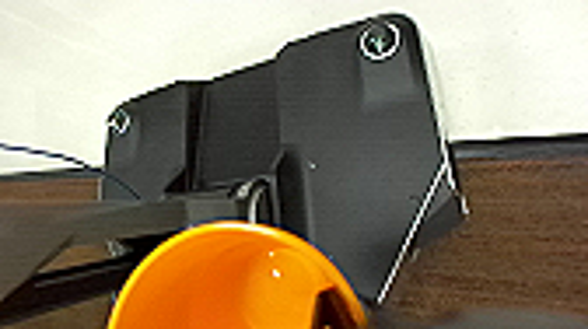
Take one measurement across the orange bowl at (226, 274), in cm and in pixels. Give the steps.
Actual span ≈ 9.1 cm
Edge pixels: (131, 274), (341, 274)
Apparent span = 341 - 131 = 210 px
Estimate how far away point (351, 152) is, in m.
0.444
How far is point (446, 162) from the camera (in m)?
0.394
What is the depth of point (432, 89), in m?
0.424
